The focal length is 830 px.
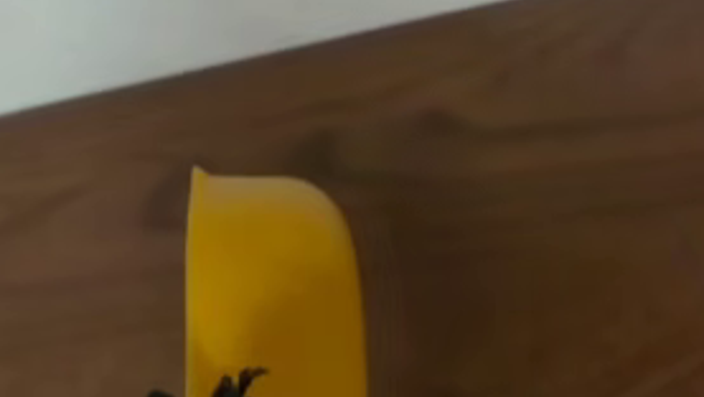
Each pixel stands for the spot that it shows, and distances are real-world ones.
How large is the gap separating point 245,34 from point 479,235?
0.177 m

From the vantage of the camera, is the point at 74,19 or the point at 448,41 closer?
the point at 74,19

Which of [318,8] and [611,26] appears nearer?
[318,8]

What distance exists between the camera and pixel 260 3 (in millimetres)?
473

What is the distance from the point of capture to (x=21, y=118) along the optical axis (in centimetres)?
48.0

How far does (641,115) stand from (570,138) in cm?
4.3

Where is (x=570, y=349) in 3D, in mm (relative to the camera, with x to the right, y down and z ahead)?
(101, 72, 428)

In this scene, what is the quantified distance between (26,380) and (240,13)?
0.776 feet

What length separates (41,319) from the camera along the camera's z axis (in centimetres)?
41.6

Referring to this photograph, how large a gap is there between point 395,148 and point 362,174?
0.026m

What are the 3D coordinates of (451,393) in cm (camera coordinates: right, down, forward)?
(4.4, 9.2, 41.3)

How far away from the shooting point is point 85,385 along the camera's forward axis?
400 millimetres

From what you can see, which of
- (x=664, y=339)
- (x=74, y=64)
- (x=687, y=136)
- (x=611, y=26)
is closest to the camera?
(x=664, y=339)

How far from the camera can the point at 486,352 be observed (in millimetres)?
424

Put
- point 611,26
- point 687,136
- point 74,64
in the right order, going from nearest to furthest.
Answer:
point 74,64
point 687,136
point 611,26

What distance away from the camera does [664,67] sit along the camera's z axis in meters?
0.520

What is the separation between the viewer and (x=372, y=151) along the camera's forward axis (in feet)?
1.581

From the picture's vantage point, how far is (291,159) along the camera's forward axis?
47.5 cm

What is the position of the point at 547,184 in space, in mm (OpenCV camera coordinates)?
(101, -8, 475)

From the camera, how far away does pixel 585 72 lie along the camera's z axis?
0.517 metres

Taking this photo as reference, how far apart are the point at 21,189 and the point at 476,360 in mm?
264

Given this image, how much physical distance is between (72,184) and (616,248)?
0.294 m

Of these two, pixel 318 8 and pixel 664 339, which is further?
pixel 318 8
